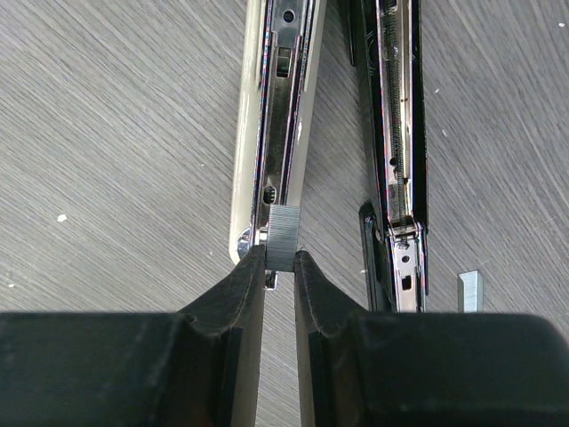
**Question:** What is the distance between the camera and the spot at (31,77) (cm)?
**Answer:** 15.4

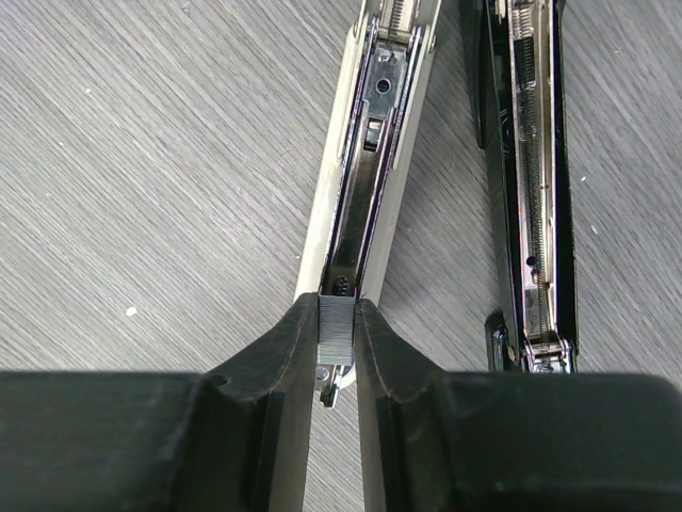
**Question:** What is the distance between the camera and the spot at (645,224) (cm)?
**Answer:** 16.6

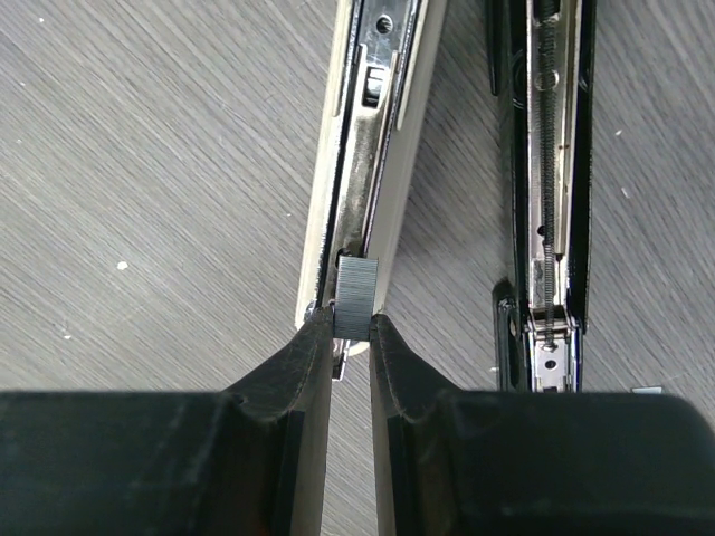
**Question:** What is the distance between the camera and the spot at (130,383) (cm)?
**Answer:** 23.2

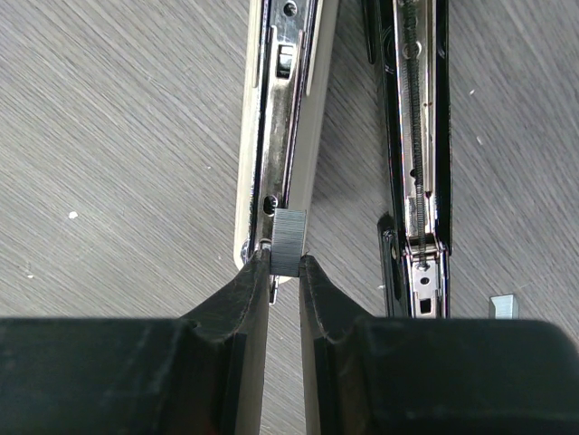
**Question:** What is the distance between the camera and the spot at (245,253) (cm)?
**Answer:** 16.0

